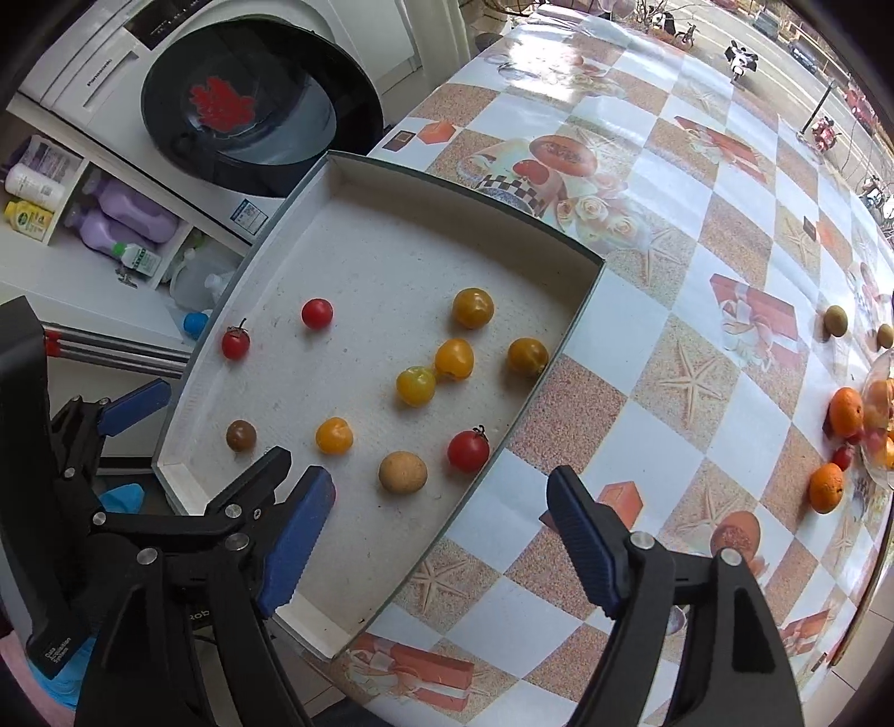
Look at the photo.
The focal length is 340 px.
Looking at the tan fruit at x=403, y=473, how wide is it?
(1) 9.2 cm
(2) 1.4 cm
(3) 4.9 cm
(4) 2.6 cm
(4)
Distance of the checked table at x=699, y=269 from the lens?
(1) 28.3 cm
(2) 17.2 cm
(2)
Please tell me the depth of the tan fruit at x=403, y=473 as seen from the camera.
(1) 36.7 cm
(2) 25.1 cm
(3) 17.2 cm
(3)
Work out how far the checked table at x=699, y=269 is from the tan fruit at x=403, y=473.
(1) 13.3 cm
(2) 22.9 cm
(2)
